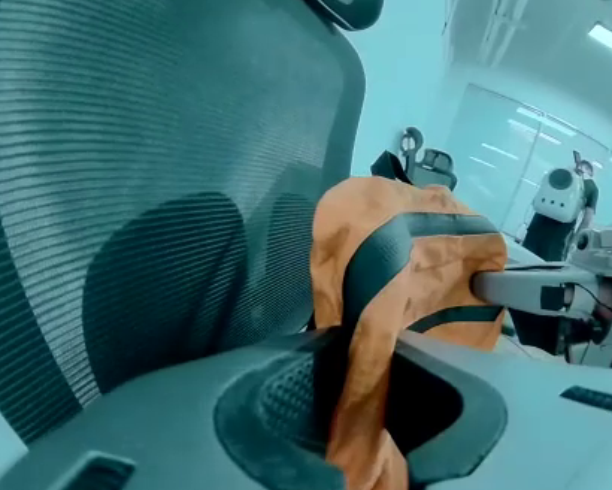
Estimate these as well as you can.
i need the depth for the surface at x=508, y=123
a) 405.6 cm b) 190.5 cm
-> b
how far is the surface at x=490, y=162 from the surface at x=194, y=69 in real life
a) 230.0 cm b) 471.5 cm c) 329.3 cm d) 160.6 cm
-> c
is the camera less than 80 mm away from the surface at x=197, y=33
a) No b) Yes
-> a
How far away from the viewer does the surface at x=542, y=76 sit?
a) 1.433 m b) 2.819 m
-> a
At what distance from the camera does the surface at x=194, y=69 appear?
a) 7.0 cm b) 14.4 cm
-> b
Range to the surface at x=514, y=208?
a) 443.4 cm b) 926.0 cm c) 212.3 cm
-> c
